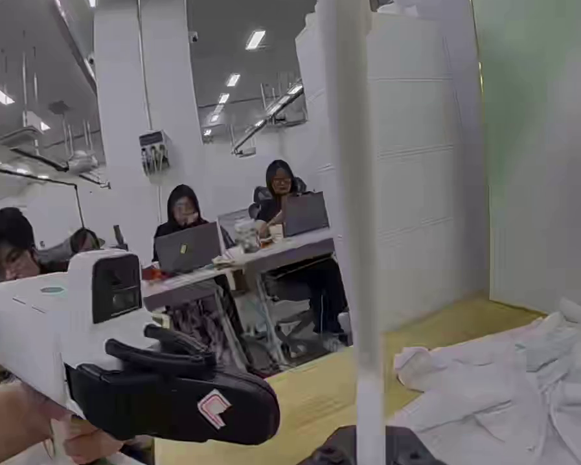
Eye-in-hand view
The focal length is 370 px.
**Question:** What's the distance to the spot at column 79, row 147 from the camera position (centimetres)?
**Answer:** approx. 391.1 cm

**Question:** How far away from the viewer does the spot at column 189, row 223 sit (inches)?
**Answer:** approx. 82.3 in

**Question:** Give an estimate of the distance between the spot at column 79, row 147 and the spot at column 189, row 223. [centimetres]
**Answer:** approx. 282.3 cm

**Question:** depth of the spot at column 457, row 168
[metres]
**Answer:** approx. 0.727 m

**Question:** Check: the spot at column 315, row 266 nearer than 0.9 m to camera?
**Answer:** nope

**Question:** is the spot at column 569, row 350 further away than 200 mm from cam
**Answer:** yep

